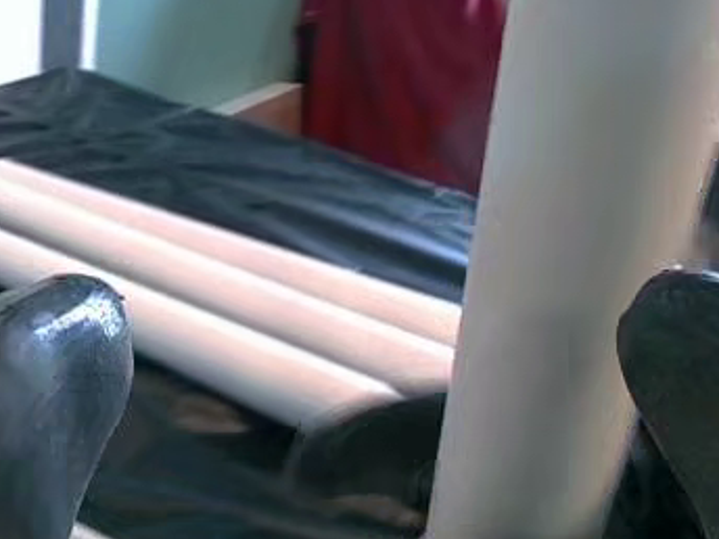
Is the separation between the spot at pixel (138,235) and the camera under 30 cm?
No.

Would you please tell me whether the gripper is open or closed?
The gripper is open.

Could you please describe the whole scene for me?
A pale, upright tube or post stands in the foreground, with more pale tube-like pieces lying diagonally behind it. Shiny black sheeting covers the surfaces around them, and a dark red cloth hangs in the background near a greenish wall. Two dark, rounded gripper fingers show at the left and right edges.

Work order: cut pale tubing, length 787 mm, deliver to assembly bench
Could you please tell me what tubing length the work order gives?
The work order gives a tubing length of 787 mm.

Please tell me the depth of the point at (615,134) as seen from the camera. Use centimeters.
Approximately 13.0 cm.

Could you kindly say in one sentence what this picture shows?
The picture shows a close view between two dark gripper fingers of a pale upright post, with pale tube-like pieces and black sheeting behind it.

